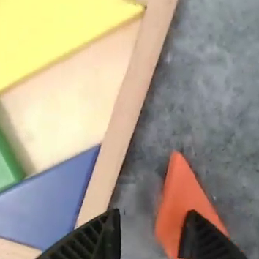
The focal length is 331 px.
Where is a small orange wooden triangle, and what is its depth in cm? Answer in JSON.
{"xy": [181, 201], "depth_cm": 13.2}
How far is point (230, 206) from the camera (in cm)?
14.4
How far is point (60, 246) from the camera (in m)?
0.103
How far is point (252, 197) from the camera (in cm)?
14.4
